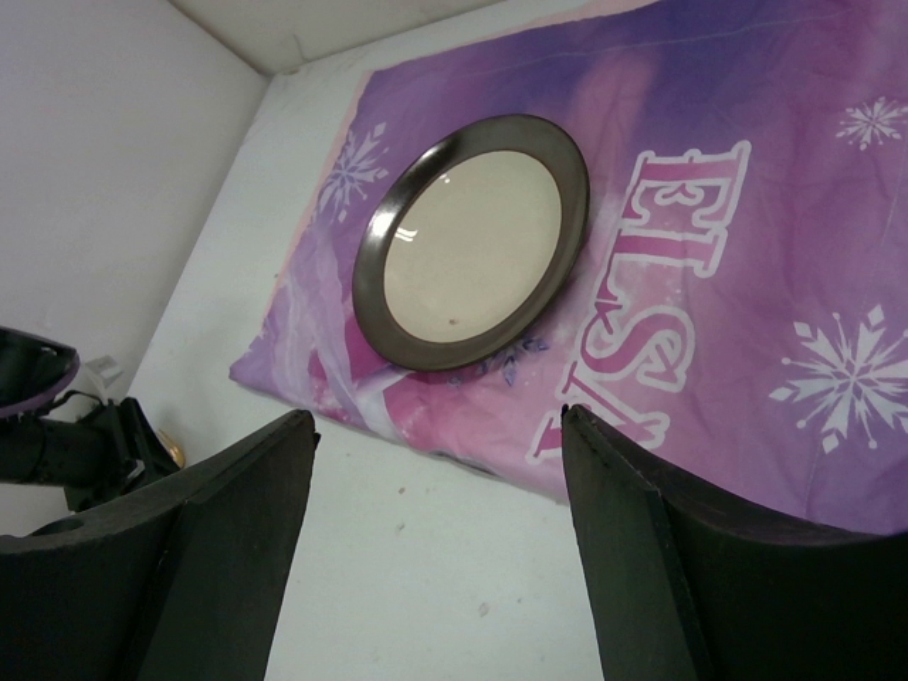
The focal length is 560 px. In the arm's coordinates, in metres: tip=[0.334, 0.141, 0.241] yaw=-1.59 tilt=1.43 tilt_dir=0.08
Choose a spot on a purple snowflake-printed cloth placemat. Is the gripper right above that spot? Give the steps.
Purple snowflake-printed cloth placemat: pixel (727, 322)
Spot straight below the gripper: (673, 541)
Error right in the picture ≈ 0.056 m
Error up in the picture ≈ 0.111 m
Picture right, in the arm's axes = (cos(yaw), sin(yaw)) = (cos(-1.59), sin(-1.59)) = (-0.019, -1.000)
Picture up, in the arm's axes = (-sin(yaw), cos(yaw)) = (1.000, -0.019)
Move = error right × picture right + error up × picture up = 0.056 × (-0.019, -1.000) + 0.111 × (1.000, -0.019) = (0.110, -0.058) m
Goal = tip + move = (0.334, 0.141) + (0.110, -0.058) = (0.444, 0.083) m
Length of the move = √(0.110² + (-0.058)²) = 0.124 m
Lined up (within 0.02 m)? 0.124 ≥ 0.02, so no
